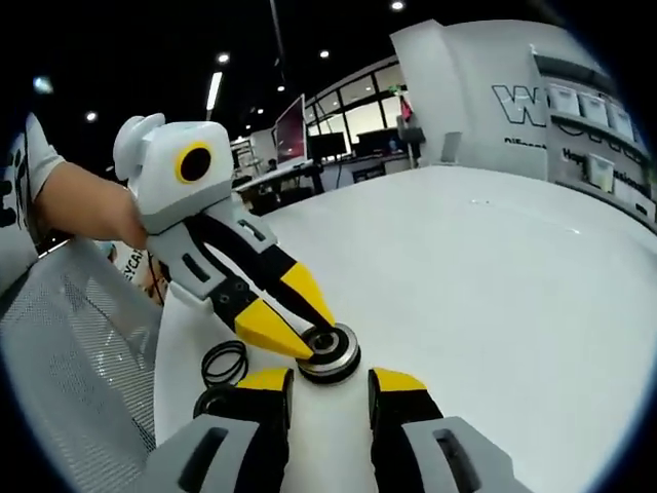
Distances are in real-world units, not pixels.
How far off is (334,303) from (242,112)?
499.8 centimetres

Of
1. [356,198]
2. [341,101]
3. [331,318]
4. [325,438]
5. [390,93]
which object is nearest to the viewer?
[325,438]

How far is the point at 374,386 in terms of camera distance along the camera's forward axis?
0.087 metres

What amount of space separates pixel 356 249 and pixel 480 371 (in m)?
0.212

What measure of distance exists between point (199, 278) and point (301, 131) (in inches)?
26.19

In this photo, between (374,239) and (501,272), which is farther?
(374,239)

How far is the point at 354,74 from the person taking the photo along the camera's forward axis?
2.779 m

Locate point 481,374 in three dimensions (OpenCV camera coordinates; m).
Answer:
(0.095, 0.071, 0.099)

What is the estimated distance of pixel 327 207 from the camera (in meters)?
0.506

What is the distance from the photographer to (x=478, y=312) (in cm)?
14.3

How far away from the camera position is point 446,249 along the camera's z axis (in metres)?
0.239

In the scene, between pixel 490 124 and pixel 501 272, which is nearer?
pixel 501 272

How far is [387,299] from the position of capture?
18.6 centimetres

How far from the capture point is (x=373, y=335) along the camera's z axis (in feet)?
0.506

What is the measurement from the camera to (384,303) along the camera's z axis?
183 millimetres

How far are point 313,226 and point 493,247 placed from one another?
30.7cm

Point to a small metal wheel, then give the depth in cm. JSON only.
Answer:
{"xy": [332, 353], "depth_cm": 12.4}

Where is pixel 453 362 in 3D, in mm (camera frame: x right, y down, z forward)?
(80, 65, 115)
